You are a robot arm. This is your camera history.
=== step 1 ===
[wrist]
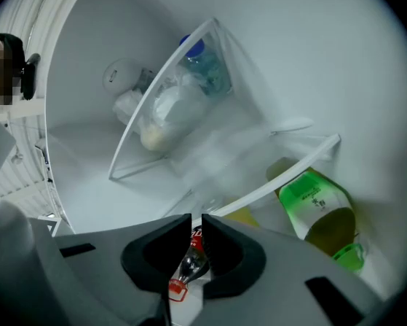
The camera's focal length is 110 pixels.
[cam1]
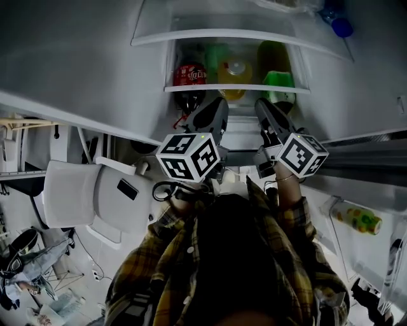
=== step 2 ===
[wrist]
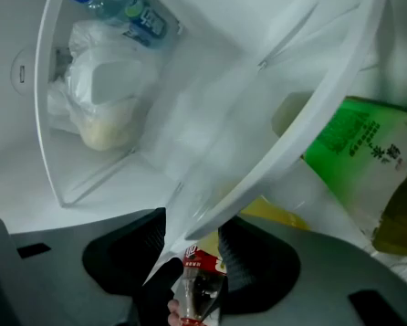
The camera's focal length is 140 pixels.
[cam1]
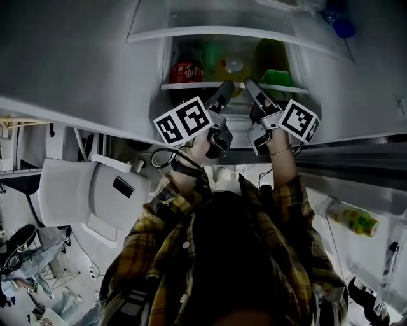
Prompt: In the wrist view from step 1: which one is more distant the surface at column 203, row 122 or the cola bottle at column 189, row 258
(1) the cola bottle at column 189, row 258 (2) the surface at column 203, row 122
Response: (2) the surface at column 203, row 122

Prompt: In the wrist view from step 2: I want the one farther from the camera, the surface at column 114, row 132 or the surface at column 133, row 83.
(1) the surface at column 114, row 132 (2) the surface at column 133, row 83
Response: (1) the surface at column 114, row 132

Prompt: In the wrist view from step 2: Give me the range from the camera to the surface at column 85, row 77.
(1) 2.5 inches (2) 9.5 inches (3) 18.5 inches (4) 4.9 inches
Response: (4) 4.9 inches

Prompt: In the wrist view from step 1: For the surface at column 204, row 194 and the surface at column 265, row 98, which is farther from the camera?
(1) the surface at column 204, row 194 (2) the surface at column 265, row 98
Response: (1) the surface at column 204, row 194

